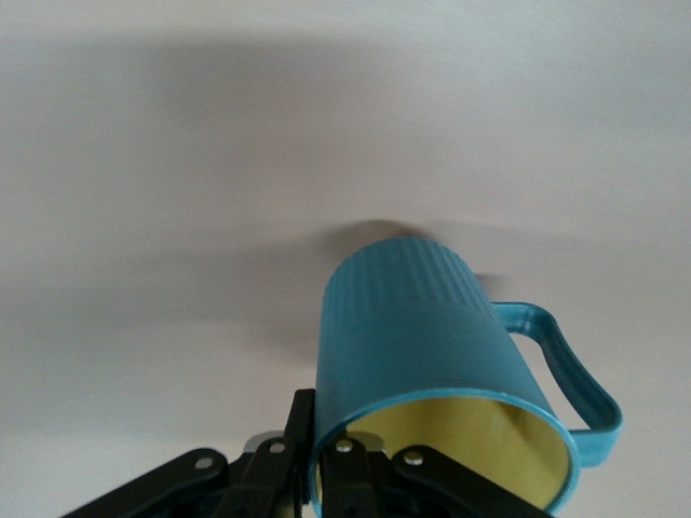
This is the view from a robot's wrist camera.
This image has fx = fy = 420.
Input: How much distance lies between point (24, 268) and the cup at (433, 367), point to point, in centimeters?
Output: 22.2 centimeters.
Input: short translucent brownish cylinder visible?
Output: No.
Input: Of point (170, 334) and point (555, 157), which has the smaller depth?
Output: Point (555, 157).
